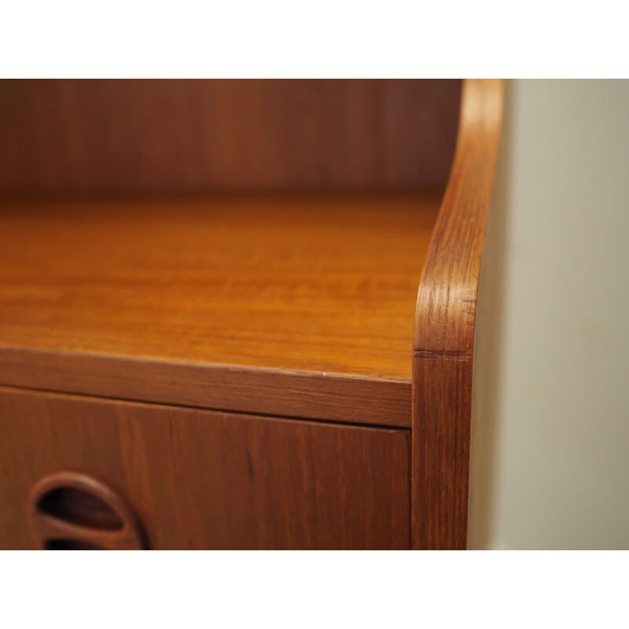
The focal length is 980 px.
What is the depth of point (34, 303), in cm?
41.7
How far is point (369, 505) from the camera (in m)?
0.35
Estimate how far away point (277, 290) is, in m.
0.41
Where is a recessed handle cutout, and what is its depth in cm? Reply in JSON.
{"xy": [82, 514], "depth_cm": 41.5}
